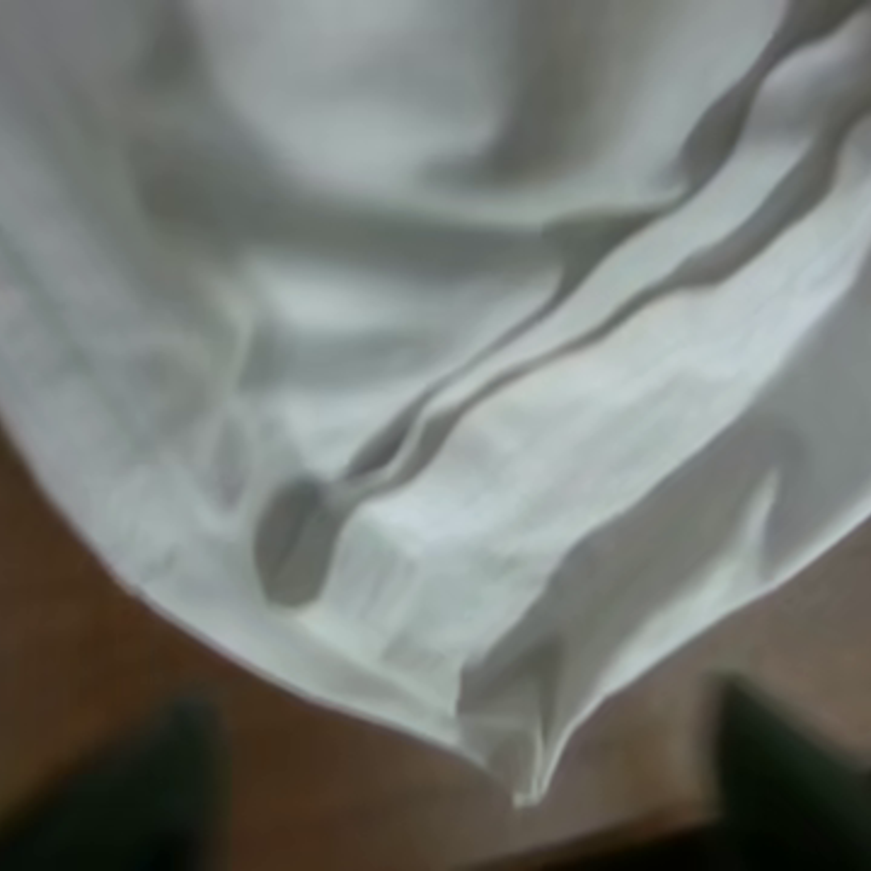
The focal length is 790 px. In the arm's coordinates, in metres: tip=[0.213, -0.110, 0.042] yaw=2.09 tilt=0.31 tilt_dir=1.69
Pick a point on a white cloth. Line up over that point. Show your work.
White cloth: at (468, 310)
Spot straight below the gripper: (377, 471)
Offset right in the image ≈ 0.016 m
Offset up in the image ≈ 0.029 m
Image right, in the arm's axes = (cos(yaw), sin(yaw)) = (cos(2.09), sin(2.09)) = (-0.496, 0.868)
Image up, in the arm's axes = (-sin(yaw), cos(yaw)) = (-0.868, -0.496)
Move = offset right × image right + offset up × image up = 0.016 × (-0.496, 0.868) + 0.029 × (-0.868, -0.496) = (-0.033, 0.000) m
Target = tip + move = (0.213, -0.110) + (-0.033, 0.000) = (0.180, -0.110) m
Distance to move = √((-0.033)² + 0.000²) = 0.033 m
Lined up to begin with (within 0.02 m)? 0.033 ≥ 0.02, so no
